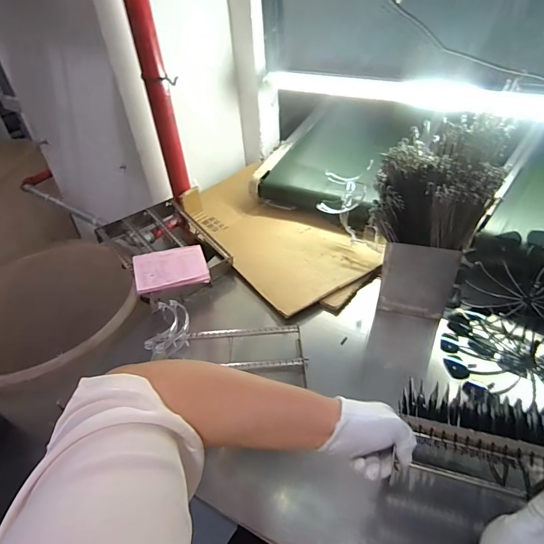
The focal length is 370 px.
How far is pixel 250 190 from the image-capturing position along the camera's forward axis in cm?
123.9

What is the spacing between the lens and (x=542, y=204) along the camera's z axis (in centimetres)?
92.9

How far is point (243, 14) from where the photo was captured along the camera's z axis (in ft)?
3.823

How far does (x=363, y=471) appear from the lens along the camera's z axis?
1.317 feet

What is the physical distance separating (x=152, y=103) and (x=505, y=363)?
1.031 m

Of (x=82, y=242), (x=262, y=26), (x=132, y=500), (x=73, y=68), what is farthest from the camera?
(x=82, y=242)

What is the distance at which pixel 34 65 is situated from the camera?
1096 mm

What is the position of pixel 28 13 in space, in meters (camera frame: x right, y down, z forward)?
(-0.633, -0.673, 0.974)

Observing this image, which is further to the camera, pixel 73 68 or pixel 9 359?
pixel 9 359

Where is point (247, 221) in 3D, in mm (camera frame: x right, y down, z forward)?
(-79, -163, 1206)

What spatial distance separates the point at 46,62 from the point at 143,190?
42.8 centimetres

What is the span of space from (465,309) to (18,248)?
1615 mm

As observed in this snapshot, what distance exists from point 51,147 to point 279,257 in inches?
36.86

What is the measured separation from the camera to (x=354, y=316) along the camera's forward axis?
1110 millimetres

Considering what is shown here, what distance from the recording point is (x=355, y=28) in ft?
4.154

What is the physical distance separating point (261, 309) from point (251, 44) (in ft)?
2.865

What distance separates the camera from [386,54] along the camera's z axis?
1309 millimetres

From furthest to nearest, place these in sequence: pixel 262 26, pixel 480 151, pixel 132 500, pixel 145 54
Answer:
pixel 262 26 > pixel 145 54 > pixel 480 151 > pixel 132 500

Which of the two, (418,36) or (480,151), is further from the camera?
(418,36)

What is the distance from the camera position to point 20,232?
1542 millimetres

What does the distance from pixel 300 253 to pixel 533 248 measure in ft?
1.817

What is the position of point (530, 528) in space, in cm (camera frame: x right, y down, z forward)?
(25.4, 25.2, 36.8)

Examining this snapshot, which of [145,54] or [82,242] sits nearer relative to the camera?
[145,54]
